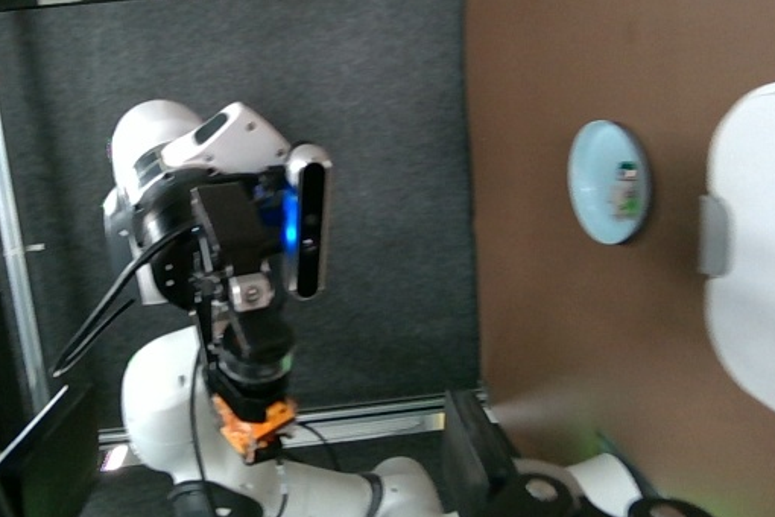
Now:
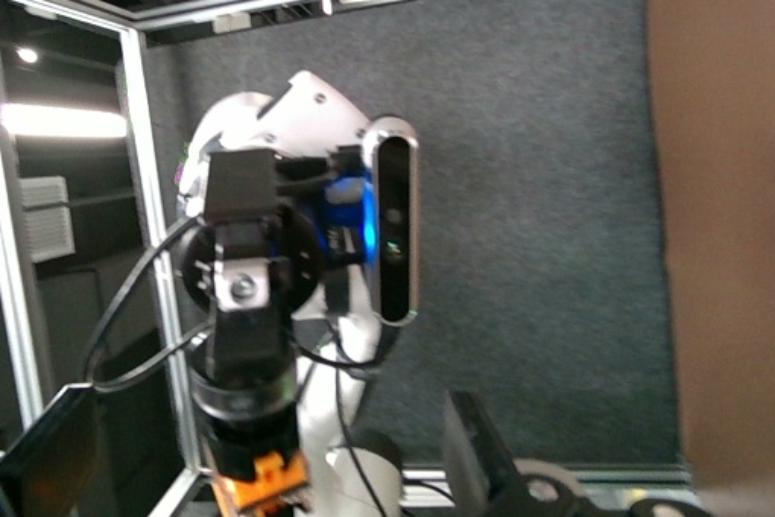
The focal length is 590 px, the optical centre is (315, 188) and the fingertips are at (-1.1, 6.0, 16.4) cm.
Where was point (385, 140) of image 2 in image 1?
[307, 165]
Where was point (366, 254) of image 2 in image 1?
[286, 247]
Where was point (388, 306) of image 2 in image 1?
[303, 286]
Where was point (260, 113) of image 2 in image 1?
[197, 136]
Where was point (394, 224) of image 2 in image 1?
[310, 225]
